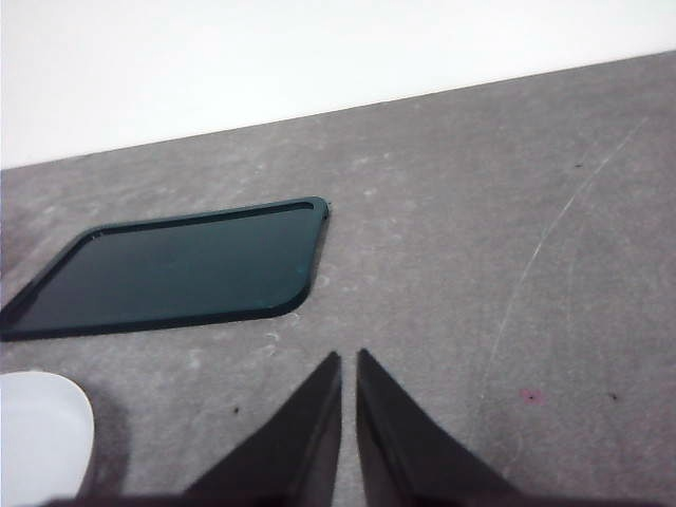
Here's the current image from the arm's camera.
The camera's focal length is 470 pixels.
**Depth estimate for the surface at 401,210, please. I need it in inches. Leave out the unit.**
16.6

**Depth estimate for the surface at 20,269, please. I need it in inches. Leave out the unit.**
18.8

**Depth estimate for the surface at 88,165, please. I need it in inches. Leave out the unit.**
28.8

